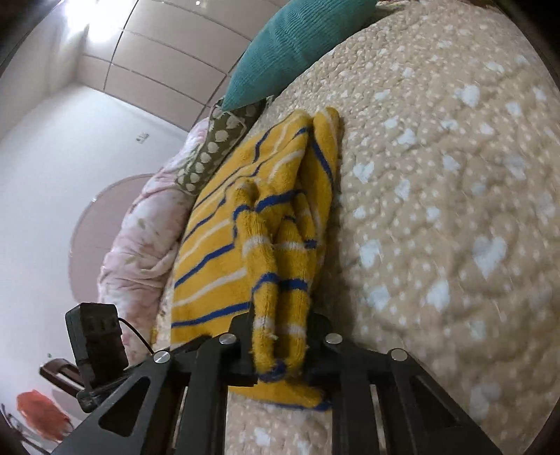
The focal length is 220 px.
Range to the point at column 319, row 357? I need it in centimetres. The z-distance from the camera to the point at column 319, row 357 is 7.5 centimetres.
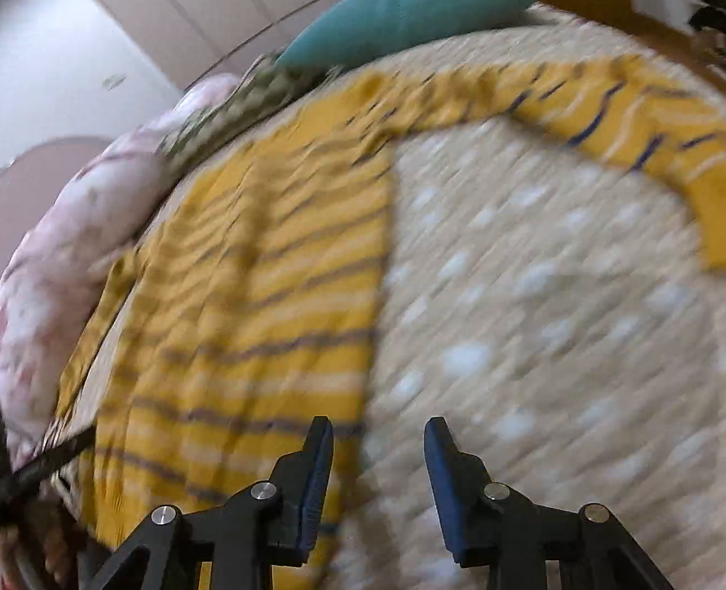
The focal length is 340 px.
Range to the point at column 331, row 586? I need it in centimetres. The z-distance from the camera to the point at column 331, row 586 is 9.7 centimetres.
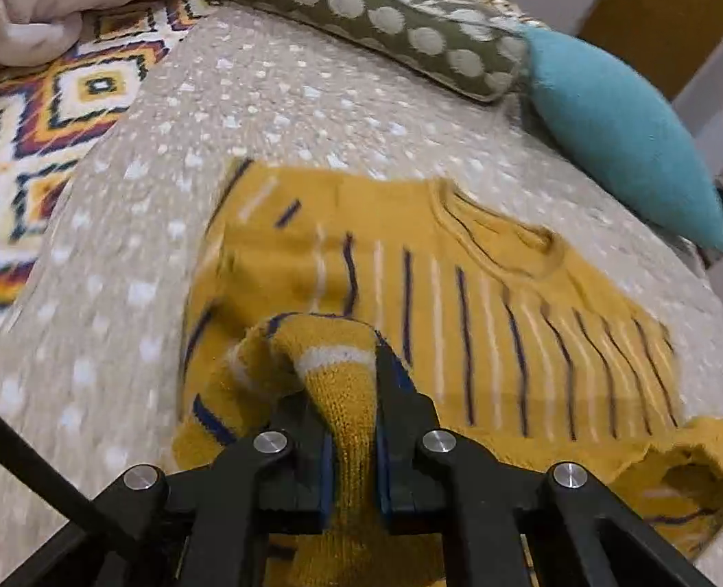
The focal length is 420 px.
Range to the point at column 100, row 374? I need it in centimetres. The z-distance from the camera to the point at column 100, row 374 is 18.6 centimetres.
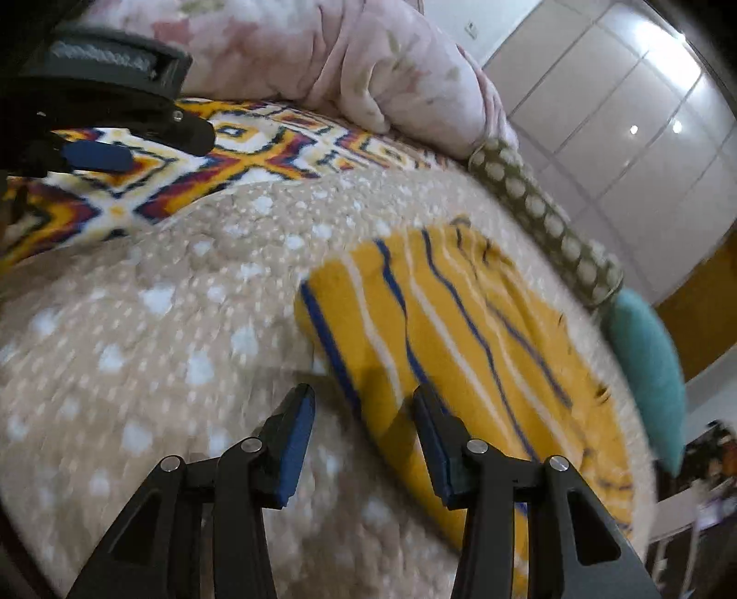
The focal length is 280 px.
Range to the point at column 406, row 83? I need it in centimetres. The z-distance from the camera to the point at column 406, row 83 is 31.4 centimetres.
